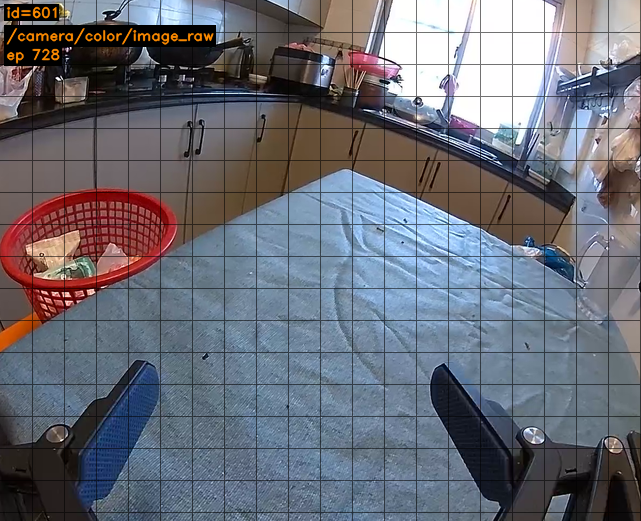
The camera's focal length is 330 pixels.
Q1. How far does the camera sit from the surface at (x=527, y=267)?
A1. The camera is 55.0 centimeters from the surface at (x=527, y=267).

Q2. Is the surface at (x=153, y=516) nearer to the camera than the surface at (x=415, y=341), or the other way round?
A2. Pretty sure it's the surface at (x=153, y=516).

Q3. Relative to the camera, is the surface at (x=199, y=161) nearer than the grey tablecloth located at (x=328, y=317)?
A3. no

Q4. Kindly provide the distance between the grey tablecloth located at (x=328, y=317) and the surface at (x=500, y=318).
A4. It's about 23.7 centimeters.

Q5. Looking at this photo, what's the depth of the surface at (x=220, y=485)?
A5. Somewhere near 13.8 centimeters.

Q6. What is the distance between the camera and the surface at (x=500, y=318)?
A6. Close to 36.8 centimeters.

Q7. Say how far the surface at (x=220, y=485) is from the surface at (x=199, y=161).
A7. approx 115.4 centimeters

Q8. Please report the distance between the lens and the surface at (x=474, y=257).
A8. Close to 50.1 centimeters.

